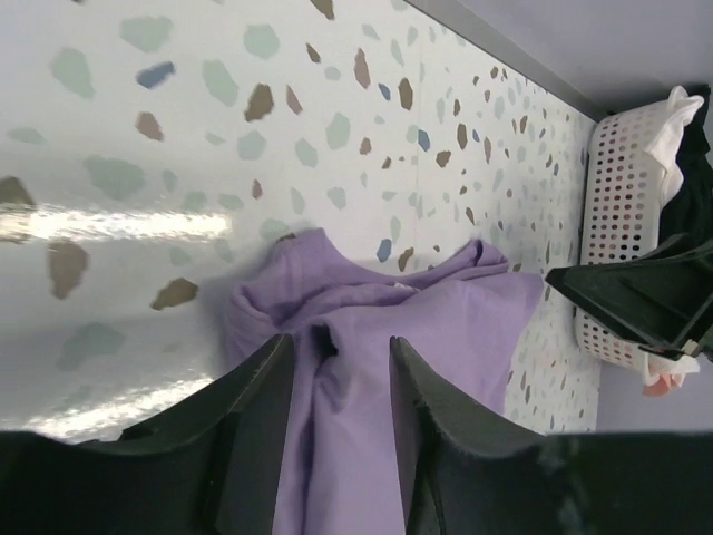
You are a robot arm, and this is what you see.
Only counting the approach direction, the lilac cloth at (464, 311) is forward of the fingertip plane by 0.077 m.
The arm's lateral step to align the jaws with the lilac cloth is 0.070 m right.
